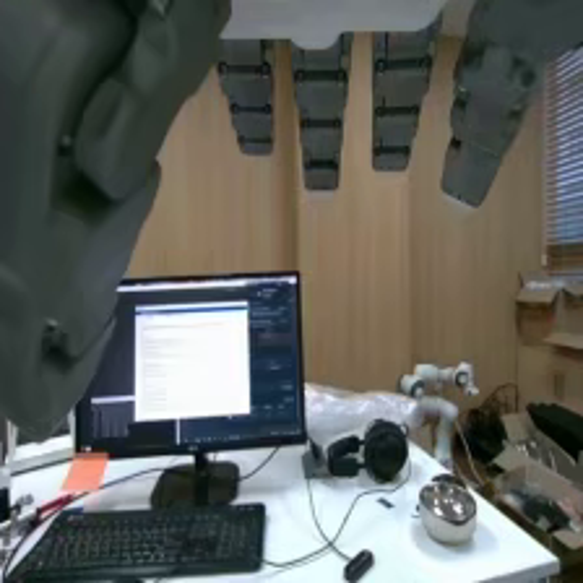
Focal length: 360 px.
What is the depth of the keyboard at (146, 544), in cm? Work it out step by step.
Physical size ≈ 45.0 cm
Edges: (31, 549), (262, 540)
Apparent size = √((262 - 31)² + (549 - 540)²) = 231 px
Distance from the camera = focal length · physical size / apparent size = 360 · 45.0 / 231 = 70.1 cm
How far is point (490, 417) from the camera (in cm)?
284.8
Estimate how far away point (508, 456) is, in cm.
219.6
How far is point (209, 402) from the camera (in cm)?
87.8
